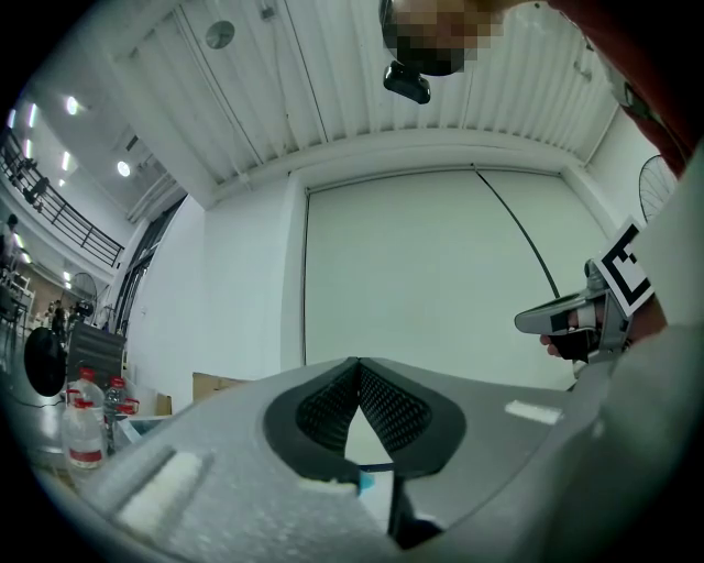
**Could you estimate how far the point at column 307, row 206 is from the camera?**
138 cm

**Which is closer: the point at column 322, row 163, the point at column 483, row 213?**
the point at column 483, row 213

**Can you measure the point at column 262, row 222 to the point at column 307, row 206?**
44 cm

